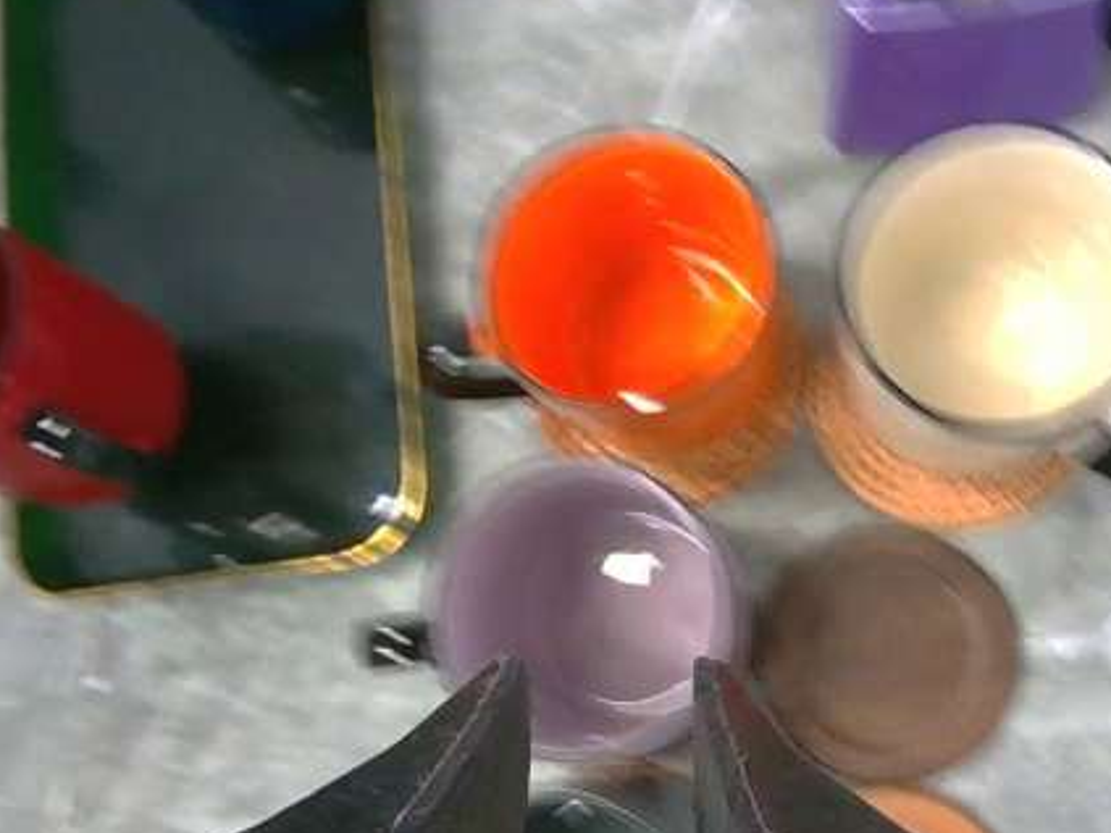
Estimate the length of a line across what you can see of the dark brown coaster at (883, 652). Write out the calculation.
Real size: about 8.6 cm
Opposite edges: (832, 541), (944, 765)
Size in the image = sqrt((944 - 832)^2 + (765 - 541)^2) = 250 px
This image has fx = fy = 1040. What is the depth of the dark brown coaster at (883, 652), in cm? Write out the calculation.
Depth = focal length * real size / size in the image = 1040 * 8.6 / 250 = 35.8 cm
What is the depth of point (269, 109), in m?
0.438
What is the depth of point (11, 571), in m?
0.444
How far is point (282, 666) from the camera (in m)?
0.414
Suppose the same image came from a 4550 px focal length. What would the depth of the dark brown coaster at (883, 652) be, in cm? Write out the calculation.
Depth = focal length * real size / size in the image = 4550 * 8.6 / 250 = 156.5 cm
